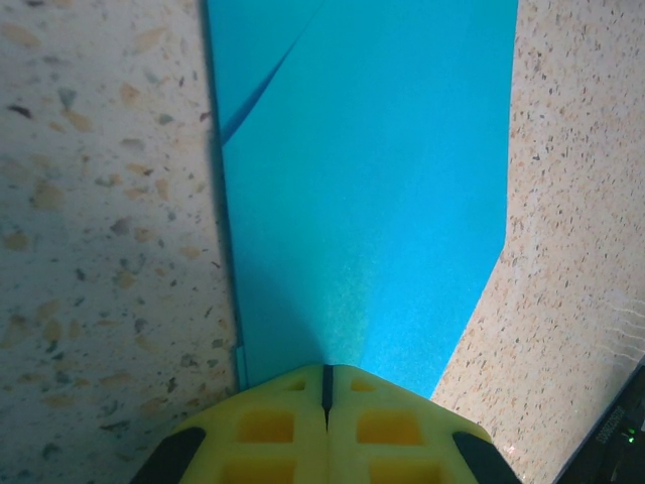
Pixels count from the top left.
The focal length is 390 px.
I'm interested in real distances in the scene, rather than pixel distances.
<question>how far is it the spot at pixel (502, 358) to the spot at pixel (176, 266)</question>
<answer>It's about 142 mm.</answer>
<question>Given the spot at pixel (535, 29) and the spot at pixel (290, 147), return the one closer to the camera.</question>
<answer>I'd say the spot at pixel (290, 147).</answer>
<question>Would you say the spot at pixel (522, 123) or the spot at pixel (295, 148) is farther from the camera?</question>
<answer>Farther: the spot at pixel (522, 123)</answer>
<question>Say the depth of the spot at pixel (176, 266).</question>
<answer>66 mm or so.</answer>
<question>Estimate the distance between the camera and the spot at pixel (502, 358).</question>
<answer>The camera is 159 mm from the spot at pixel (502, 358).</answer>
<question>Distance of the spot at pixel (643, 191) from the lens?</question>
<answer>Close to 234 mm.</answer>
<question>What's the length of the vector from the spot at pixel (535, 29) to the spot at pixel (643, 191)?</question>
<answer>approx 176 mm</answer>
